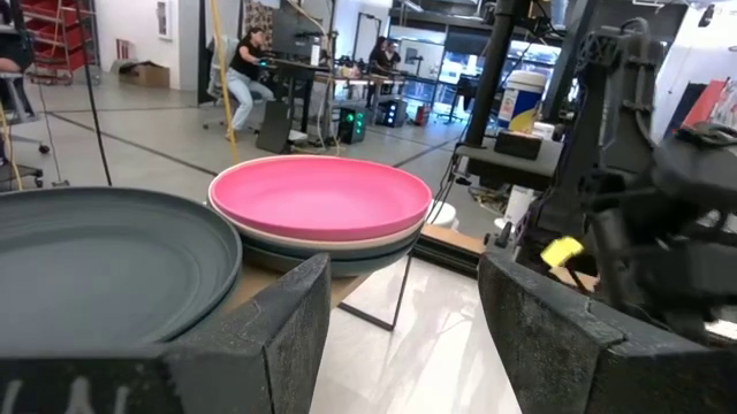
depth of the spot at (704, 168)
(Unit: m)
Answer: Approx. 0.275 m
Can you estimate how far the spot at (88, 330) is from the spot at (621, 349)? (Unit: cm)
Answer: Approx. 24.6 cm
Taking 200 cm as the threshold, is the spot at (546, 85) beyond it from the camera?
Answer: Nope
